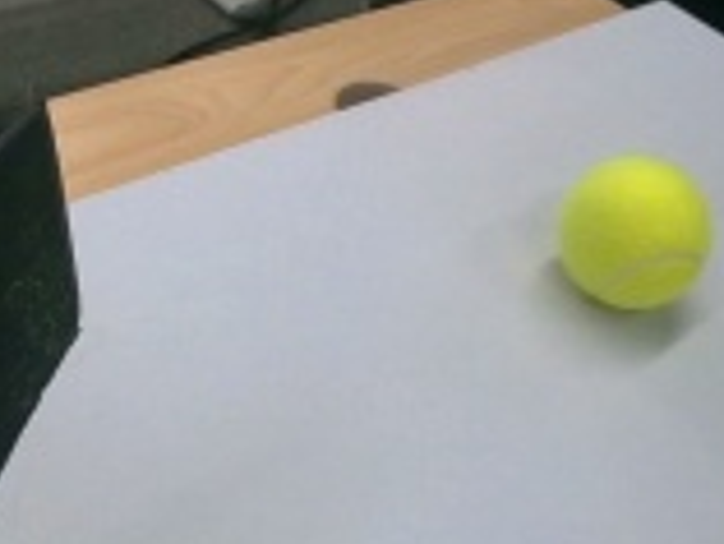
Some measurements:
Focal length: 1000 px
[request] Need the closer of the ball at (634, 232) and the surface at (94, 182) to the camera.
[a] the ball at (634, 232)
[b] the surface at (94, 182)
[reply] a
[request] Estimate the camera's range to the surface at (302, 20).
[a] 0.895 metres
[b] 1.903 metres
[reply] b
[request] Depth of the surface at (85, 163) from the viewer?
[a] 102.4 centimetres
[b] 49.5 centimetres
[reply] b
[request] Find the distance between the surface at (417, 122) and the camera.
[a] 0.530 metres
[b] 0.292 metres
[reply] a
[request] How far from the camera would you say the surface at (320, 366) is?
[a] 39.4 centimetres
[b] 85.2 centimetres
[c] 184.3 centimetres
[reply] a
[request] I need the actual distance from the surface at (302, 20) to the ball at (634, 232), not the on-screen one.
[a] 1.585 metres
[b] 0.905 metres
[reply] a
